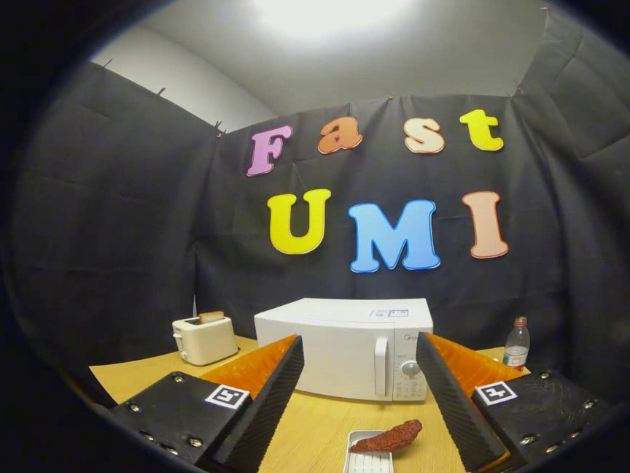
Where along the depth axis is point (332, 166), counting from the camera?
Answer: Approximately 1036 mm.
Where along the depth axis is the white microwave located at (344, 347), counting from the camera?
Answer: Approximately 428 mm.
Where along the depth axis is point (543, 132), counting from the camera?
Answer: Approximately 582 mm.
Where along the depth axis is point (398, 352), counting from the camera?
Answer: Approximately 380 mm.
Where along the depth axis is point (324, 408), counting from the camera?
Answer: Approximately 406 mm.
